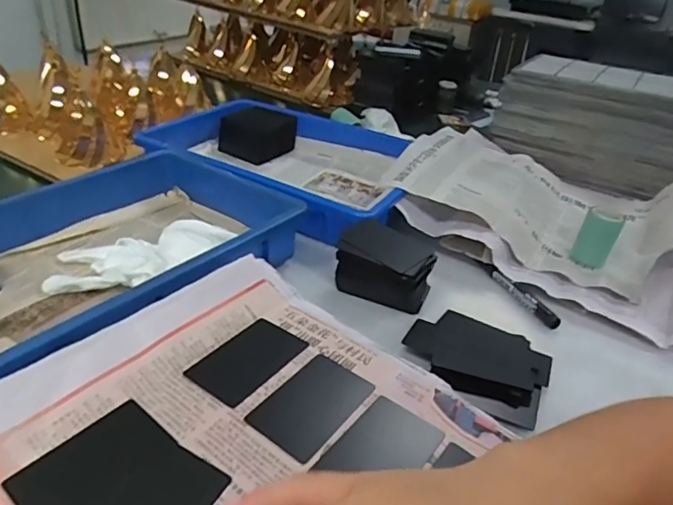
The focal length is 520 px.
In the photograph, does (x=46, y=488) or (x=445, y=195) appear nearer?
(x=46, y=488)

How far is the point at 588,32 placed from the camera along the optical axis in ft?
7.57

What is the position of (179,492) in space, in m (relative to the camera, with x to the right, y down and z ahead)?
(-0.113, 0.172, 0.372)

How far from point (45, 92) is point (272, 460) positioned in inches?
28.17

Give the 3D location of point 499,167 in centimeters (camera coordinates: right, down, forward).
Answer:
(22.6, -11.7, 71.7)

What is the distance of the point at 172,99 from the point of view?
888 millimetres

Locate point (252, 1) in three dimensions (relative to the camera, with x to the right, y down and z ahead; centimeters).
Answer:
(-17.2, -51.4, 106.3)

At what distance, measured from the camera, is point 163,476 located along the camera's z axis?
14.71 inches

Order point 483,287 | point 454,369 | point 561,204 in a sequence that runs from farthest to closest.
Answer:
point 561,204, point 483,287, point 454,369

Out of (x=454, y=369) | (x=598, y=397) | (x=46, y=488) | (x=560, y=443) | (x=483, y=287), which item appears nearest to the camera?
(x=560, y=443)

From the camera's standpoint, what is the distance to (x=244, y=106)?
81.0 cm

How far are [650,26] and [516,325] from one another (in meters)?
2.27

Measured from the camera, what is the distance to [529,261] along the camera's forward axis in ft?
1.91

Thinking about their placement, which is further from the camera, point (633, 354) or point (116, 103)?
point (116, 103)

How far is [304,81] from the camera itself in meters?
1.14

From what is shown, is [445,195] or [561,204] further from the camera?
[561,204]

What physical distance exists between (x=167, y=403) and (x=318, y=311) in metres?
0.15

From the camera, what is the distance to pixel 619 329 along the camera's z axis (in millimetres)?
504

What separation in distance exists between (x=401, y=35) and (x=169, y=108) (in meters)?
0.49

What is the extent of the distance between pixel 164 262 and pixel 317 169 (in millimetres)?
342

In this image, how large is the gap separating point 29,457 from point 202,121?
584 millimetres

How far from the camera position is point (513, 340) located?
49.5 centimetres

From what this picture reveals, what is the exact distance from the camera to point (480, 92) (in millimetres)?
1137
